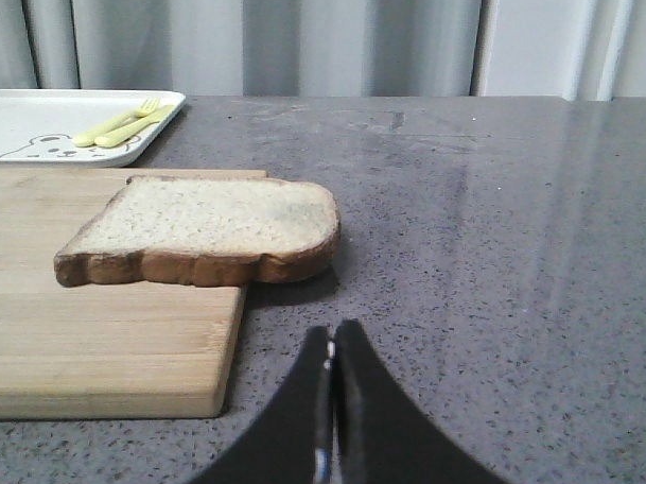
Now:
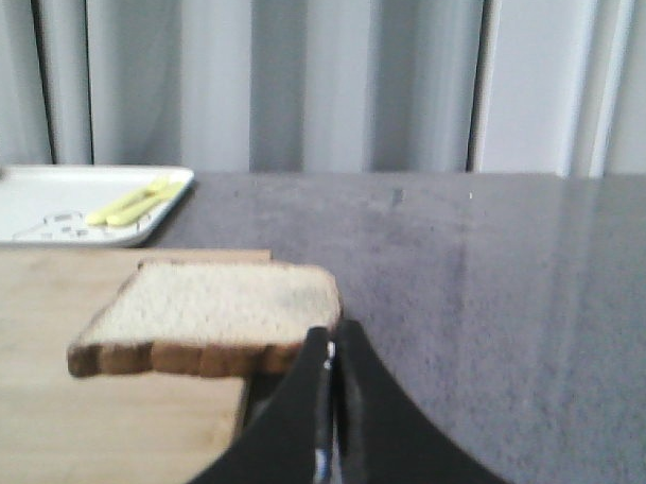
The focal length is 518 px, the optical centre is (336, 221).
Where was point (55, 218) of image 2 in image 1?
[42, 139]
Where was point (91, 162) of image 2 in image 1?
[78, 87]
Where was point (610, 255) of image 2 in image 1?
[616, 174]
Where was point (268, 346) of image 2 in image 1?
[264, 255]
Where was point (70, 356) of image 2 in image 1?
[57, 264]
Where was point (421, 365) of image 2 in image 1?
[420, 277]
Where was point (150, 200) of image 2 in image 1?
[139, 122]
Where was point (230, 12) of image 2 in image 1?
out of view
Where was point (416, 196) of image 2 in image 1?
[416, 120]
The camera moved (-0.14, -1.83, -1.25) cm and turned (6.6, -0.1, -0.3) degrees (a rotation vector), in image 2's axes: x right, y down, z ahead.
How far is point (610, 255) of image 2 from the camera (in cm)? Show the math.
Match in image 1: (616, 174)
Lens distortion: small
Corrected for the turn = (616, 174) rotated by (-6.6, 0.1, 0.3) degrees = (616, 235)
Shift in y = 235 − 255 = -20 px
Pixels from centre = 235 − 221 = 14 px
Depth = (focal length × move down − pixels from centre × move ahead) / shift = (518 × (-1.83) − 14 × (-1.25)) / (-20) = (-947.94 − (-17.5)) / (-20) = -930.44 / (-20) = 46.5 cm
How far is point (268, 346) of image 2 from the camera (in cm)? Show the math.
Match in image 1: (264, 255)
Lens distortion: small
Corrected for the turn = (264, 255) rotated by (-6.6, 0.1, 0.3) degrees = (264, 315)
Shift in y = 315 − 346 = -31 px
Pixels from centre = 315 − 221 = 94 px
Depth = (focal length × move down − pixels from centre × move ahead) / shift = (518 × (-1.83) − 94 × (-1.25)) / (-31) = (-947.94 − (-117.5)) / (-31) = -830.44 / (-31) = 26.8 cm
